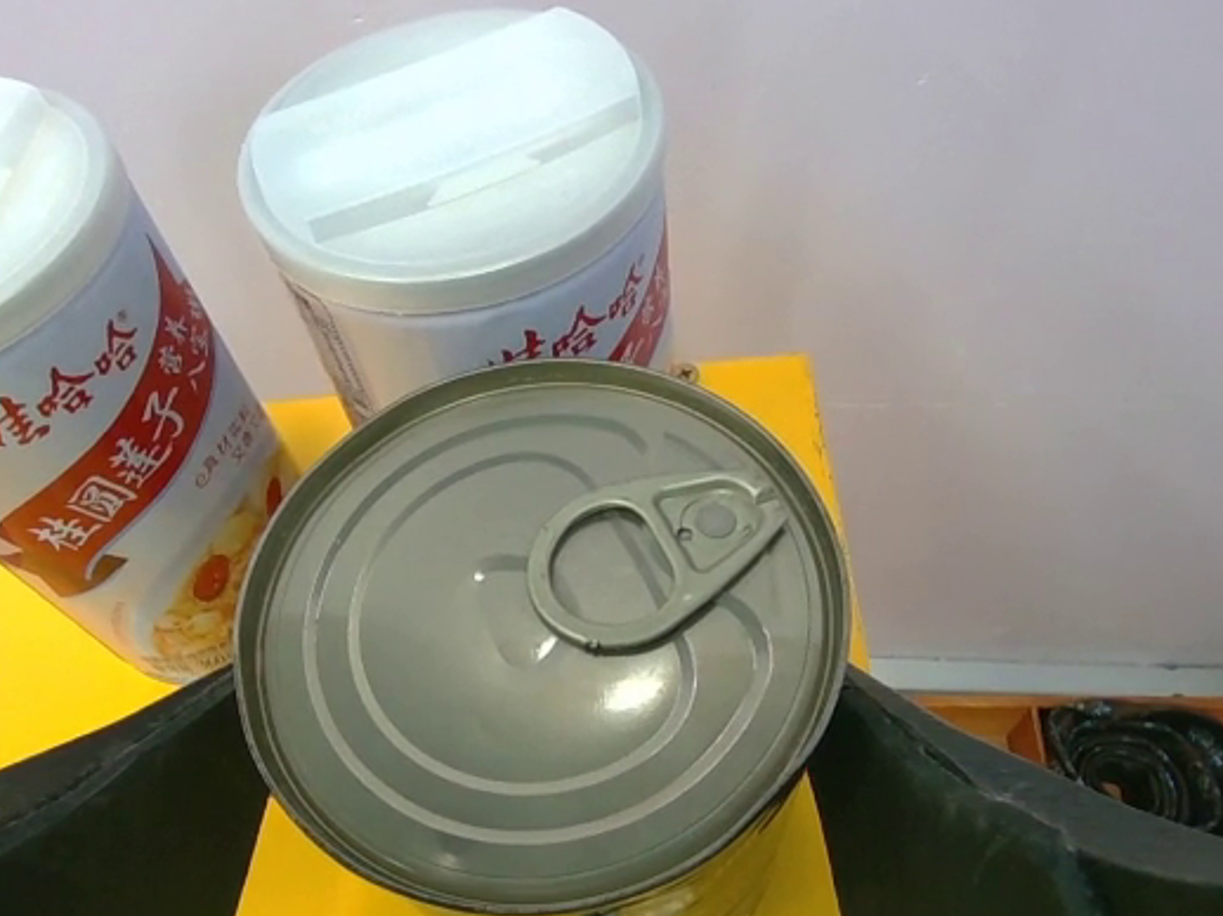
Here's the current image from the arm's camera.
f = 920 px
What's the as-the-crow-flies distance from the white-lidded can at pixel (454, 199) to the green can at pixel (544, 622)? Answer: 0.063 m
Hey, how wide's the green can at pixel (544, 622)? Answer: 0.072 m
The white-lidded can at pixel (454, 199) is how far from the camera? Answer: 0.130 m
